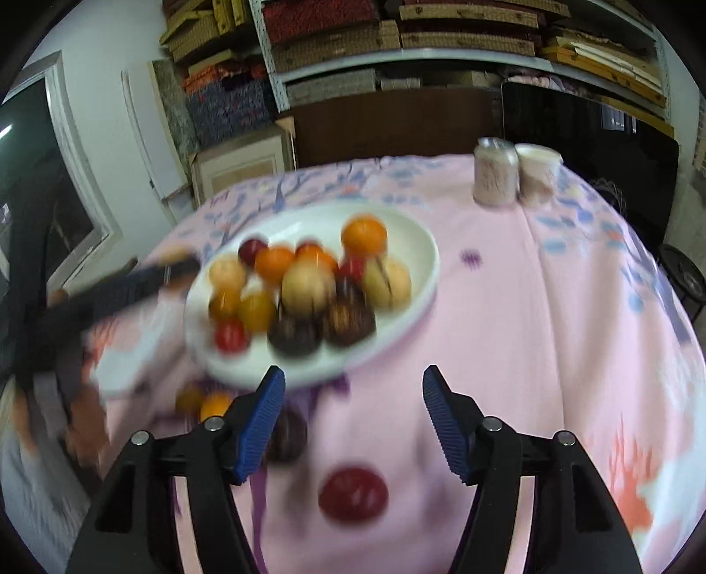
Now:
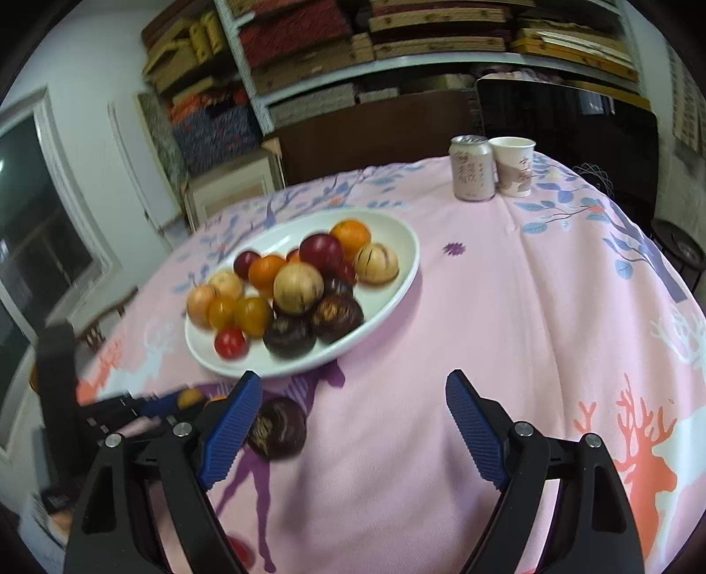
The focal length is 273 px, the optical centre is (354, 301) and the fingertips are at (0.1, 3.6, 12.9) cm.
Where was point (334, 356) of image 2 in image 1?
[343, 366]
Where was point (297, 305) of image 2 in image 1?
[306, 309]
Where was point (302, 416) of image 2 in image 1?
[304, 423]
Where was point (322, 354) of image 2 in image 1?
[331, 365]
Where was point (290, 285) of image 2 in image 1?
[301, 288]
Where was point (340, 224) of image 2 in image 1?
[355, 222]
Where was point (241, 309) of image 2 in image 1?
[244, 303]
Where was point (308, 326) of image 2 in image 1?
[316, 331]
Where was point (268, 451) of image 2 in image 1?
[266, 456]
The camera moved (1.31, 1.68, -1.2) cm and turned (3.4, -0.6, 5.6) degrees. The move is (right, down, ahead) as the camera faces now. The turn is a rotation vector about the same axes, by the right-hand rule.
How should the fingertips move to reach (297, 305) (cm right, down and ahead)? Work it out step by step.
Same point in image 1: (306, 309)
Lens distortion: small
Without the rotation = (306, 309) rotated by (-3.4, 0.6, -5.6) degrees = (311, 330)
Shift in y = 330 - 305 = 25 px
Pixels from centre = 330 - 301 = 29 px
Depth = (focal length × move down - pixels from centre × move ahead) / shift = (273 × 1.68 - 29 × (-1.2)) / 25 = (458.64 - (-34.8)) / 25 = 493.44 / 25 = 19.7 cm
Right of the camera = (x - centre x) × depth / focal length = (297 - 354) × 19.7 / 273 = -4.1 cm
Down from the camera = (y - centre y) × depth / focal length = (305 - 301) × 19.7 / 273 = 0.3 cm
From the fingertips = (right, down, depth) - fingertips = (-4.1, 0.3, 19.7) - (0.1, 3.6, 12.9) = (-4.2, -3.3, 6.8) cm
Between the fingers? no
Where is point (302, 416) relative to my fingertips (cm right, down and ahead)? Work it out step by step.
Same point in image 1: (304, 423)
Lens distortion: too large to triangulate
Estimated depth ≈ 17.3 cm
Right of the camera ≈ -3.6 cm
Down from the camera ≈ 7.9 cm
From the fingertips = (right, down, depth) - fingertips = (-3.6, 7.9, 17.3) - (0.1, 3.6, 12.9) = (-3.7, 4.3, 4.4) cm
Between the fingers? no
